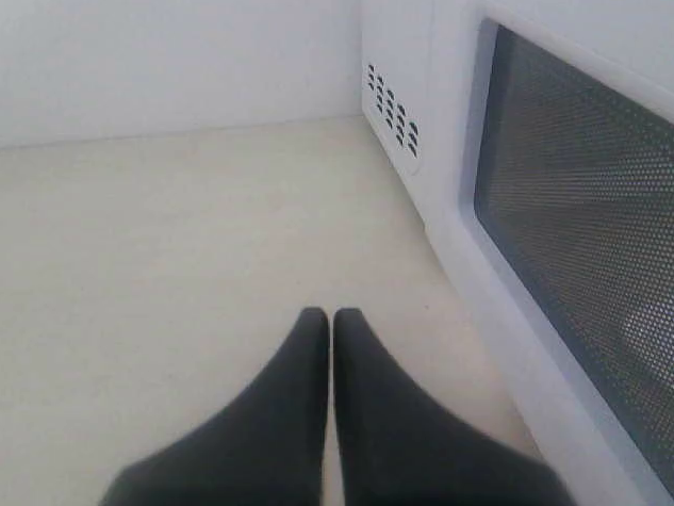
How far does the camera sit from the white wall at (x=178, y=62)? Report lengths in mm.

About 585 millimeters.

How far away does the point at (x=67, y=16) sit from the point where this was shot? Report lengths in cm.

About 53.9 centimeters.

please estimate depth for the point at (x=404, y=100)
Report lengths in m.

About 0.458 meters.

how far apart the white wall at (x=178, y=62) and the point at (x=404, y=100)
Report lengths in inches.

About 11.1 inches.

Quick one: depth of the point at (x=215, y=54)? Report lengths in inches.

About 23.1 inches.

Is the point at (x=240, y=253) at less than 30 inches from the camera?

Yes.

